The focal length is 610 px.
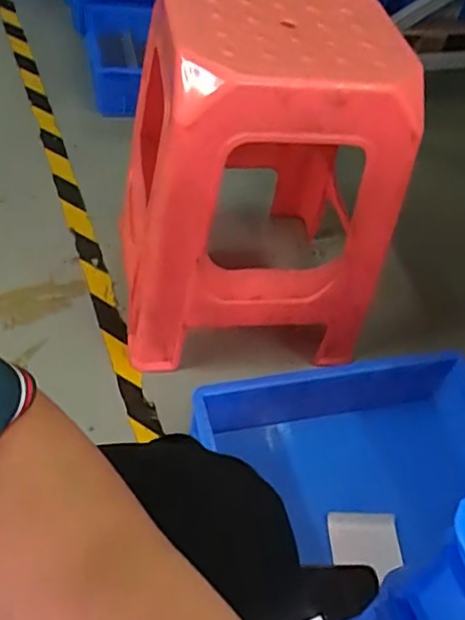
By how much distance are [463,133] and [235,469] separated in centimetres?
160.7

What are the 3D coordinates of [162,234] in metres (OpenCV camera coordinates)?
(-0.091, -0.098, 0.791)

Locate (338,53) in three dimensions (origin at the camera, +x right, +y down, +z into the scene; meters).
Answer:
(0.125, -0.302, 0.722)

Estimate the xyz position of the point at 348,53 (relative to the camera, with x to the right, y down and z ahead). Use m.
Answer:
(0.136, -0.302, 0.724)

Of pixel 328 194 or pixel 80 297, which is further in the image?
pixel 328 194

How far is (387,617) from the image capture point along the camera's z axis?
36.1 centimetres

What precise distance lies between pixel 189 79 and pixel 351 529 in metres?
0.578

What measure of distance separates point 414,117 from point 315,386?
363 mm

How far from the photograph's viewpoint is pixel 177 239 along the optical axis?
0.782 m

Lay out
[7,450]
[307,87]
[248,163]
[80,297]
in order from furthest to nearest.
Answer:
[248,163], [80,297], [307,87], [7,450]

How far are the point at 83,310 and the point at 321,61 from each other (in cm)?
50.8

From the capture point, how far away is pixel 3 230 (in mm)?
1069

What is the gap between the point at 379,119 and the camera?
0.686 metres

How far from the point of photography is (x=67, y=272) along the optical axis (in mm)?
1006

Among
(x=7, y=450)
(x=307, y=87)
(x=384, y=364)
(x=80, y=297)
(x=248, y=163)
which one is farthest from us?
(x=248, y=163)

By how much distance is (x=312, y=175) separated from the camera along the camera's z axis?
3.611 ft

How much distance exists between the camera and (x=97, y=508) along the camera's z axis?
282 millimetres

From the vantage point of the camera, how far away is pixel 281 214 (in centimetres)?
117.7

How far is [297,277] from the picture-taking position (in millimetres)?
829

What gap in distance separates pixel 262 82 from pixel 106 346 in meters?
0.466

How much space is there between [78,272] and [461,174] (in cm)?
129.3

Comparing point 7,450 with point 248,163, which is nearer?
point 7,450

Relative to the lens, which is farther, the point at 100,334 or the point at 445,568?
the point at 100,334
